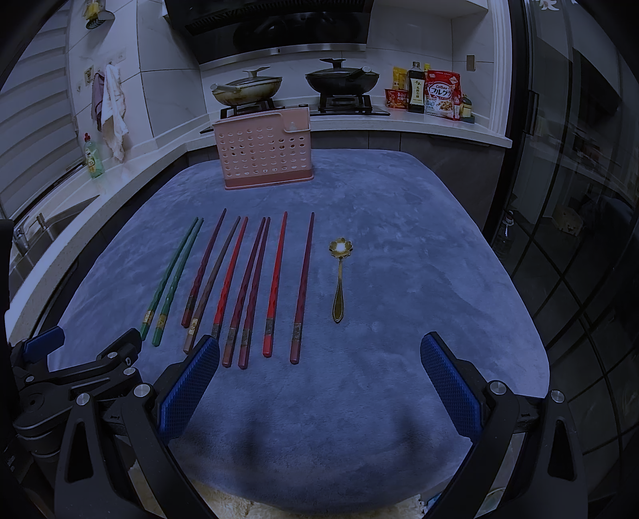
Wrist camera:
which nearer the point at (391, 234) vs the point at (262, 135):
the point at (391, 234)
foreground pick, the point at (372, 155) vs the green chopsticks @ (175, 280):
the green chopsticks @ (175, 280)
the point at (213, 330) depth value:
9 in
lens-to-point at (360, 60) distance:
38 in
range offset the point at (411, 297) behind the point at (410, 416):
4 in
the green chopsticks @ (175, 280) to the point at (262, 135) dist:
12 in
